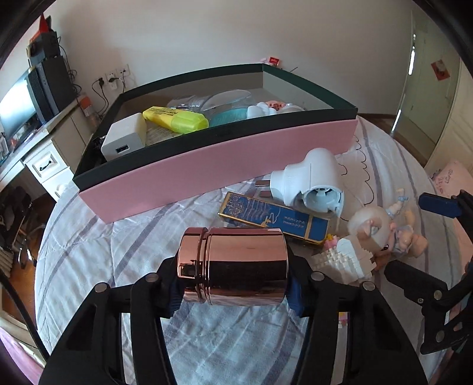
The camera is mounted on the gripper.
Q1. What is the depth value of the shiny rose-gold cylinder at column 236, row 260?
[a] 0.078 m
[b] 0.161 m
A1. a

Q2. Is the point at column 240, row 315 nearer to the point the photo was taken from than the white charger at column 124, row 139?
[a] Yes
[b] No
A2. a

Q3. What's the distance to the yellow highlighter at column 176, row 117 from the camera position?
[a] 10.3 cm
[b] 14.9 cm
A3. b

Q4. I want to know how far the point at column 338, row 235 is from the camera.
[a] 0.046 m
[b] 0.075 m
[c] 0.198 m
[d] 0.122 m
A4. d

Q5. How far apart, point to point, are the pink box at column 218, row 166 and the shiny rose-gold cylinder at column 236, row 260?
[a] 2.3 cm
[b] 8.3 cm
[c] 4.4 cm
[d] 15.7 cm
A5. b

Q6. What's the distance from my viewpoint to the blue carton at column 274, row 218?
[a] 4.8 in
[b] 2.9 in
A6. a

